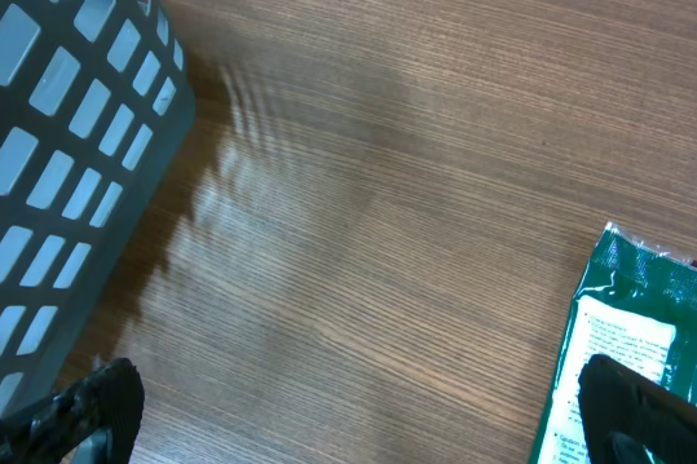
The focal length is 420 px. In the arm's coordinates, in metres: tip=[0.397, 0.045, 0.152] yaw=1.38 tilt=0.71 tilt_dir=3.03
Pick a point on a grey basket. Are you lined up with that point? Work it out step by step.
Grey basket: at (71, 96)
Where the gripper would land if lowered vertically: (378, 357)
Error right in the picture ≈ -0.130 m
Error up in the picture ≈ 0.111 m
Picture right, in the arm's axes = (cos(yaw), sin(yaw)) = (cos(1.38), sin(1.38)) = (0.190, 0.982)
Picture up, in the arm's axes = (-sin(yaw), cos(yaw)) = (-0.982, 0.190)
Move = error right * picture right + error up * picture up = -0.130 * (0.190, 0.982) + 0.111 * (-0.982, 0.190) = (-0.134, -0.107) m
New position = tip + move = (0.397, 0.045) + (-0.134, -0.107) = (0.263, -0.062) m
Length of the move = sqrt((-0.134)^2 + (-0.107)^2) = 0.171 m
Lined up (within 0.02 m)? 0.171 >= 0.02, so no
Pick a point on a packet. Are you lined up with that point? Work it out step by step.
Packet: at (669, 314)
Where the gripper would land if lowered vertically: (378, 357)
Error right in the picture ≈ 0.164 m
Error up in the picture ≈ 0.025 m
Picture right, in the arm's axes = (cos(yaw), sin(yaw)) = (cos(1.38), sin(1.38)) = (0.190, 0.982)
Picture up, in the arm's axes = (-sin(yaw), cos(yaw)) = (-0.982, 0.190)
Move = error right * picture right + error up * picture up = 0.164 * (0.190, 0.982) + 0.025 * (-0.982, 0.190) = (0.007, 0.166) m
New position = tip + move = (0.397, 0.045) + (0.007, 0.166) = (0.404, 0.211) m
Length of the move = sqrt(0.007^2 + 0.166^2) = 0.166 m
Lined up (within 0.02 m)? 0.166 >= 0.02, so no
